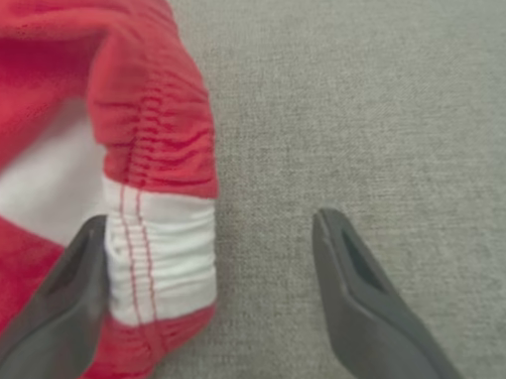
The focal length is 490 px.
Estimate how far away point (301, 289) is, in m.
0.119
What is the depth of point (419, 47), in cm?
17.2
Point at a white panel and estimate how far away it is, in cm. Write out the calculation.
Pixel: (158, 253)
Opposite edges: (159, 193), (162, 320)
Apparent size = sqrt((162 - 159)^2 + (320 - 193)^2) = 127 px
Real size: about 2.5 cm
Distance = focal length * real size / apparent size = 490 * 2.5 / 127 = 9.6 cm
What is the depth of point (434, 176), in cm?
13.4
